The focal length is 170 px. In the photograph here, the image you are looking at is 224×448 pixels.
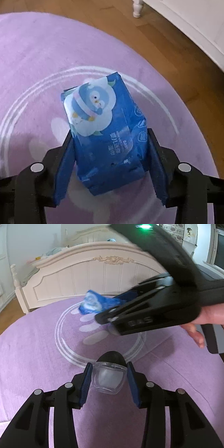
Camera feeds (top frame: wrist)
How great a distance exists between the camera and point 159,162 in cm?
8.6

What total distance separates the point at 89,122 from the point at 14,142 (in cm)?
7.3

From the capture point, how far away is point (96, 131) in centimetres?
10.3

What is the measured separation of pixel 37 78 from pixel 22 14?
12.9 cm

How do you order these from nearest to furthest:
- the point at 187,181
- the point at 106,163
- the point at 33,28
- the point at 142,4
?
the point at 187,181, the point at 106,163, the point at 33,28, the point at 142,4

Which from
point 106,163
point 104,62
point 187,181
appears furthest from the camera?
point 104,62

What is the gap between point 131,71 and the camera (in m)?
0.157

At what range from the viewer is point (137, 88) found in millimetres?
148

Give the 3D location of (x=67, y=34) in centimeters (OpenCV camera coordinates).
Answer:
(-5.0, -8.5, 17.6)

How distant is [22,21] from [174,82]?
2.633 ft

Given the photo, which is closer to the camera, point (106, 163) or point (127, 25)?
point (106, 163)

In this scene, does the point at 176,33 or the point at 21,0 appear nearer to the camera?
the point at 176,33

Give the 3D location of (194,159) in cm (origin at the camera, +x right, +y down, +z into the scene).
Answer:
(6.4, 3.8, 12.1)

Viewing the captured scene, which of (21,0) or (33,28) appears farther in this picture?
(21,0)

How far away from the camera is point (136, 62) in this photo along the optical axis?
0.534 ft

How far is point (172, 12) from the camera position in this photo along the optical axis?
81.8 cm

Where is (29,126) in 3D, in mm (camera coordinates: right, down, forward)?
(-67, 13, 132)

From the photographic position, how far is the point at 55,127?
13.2 centimetres

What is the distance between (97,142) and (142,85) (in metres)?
0.072

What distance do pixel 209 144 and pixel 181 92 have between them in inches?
11.76

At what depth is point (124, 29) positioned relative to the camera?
103.2cm

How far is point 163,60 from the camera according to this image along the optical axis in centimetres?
92.1

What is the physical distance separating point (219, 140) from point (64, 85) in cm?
81.2
